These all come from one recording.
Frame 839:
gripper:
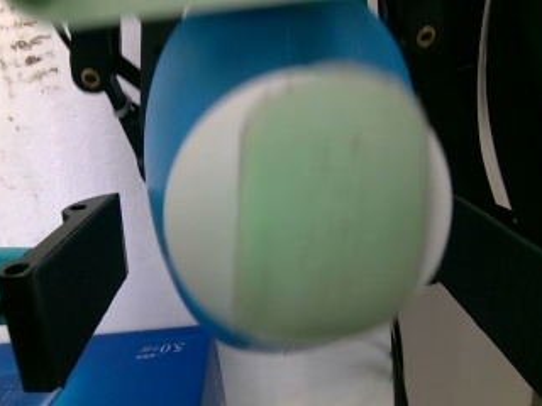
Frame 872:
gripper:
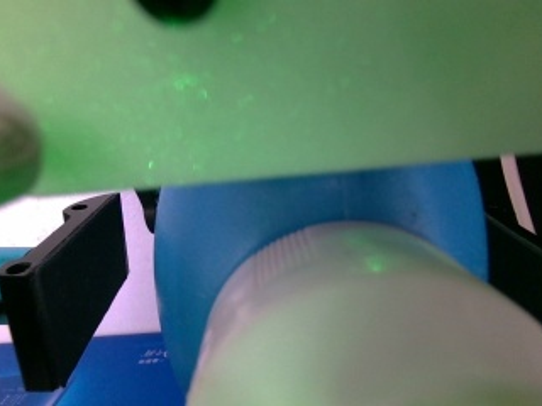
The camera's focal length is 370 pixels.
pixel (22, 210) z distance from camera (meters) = 0.254
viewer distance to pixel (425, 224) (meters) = 0.065
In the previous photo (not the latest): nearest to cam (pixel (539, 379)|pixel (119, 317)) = pixel (539, 379)
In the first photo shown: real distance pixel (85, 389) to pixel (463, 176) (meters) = 0.363
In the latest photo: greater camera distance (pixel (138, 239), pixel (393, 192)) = pixel (138, 239)
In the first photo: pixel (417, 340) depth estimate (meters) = 0.310
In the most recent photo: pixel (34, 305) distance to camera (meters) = 0.065
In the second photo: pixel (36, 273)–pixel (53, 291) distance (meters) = 0.006
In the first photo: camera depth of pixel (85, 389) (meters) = 0.227
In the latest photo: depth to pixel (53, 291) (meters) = 0.069
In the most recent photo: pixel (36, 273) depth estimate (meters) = 0.064
